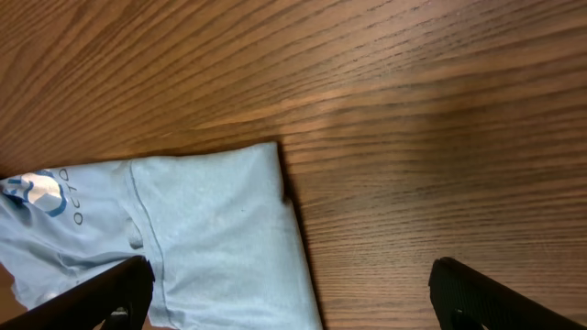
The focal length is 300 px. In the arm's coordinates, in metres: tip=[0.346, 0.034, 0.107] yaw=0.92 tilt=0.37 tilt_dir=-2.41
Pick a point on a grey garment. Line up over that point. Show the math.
Grey garment: pixel (193, 211)
Spot straight below the gripper: (354, 158)
Gap right in the image: about -0.127 m
Gap up in the image: about -0.059 m
Image right, in the arm's axes = (cos(yaw), sin(yaw)) = (cos(0.92), sin(0.92)) = (0.606, 0.796)
Image up, in the arm's axes = (-sin(yaw), cos(yaw)) = (-0.796, 0.606)
Move = gap right * image right + gap up * image up = -0.127 * (0.606, 0.796) + (-0.059) * (-0.796, 0.606) = (-0.030, -0.137) m
Goal = tip + move = (0.346, 0.034) + (-0.030, -0.137) = (0.316, -0.103) m
Distance to move = sqrt((-0.030)^2 + (-0.137)^2) = 0.140 m
Lined up before moving (within 0.02 m)? 0.140 >= 0.02, so no
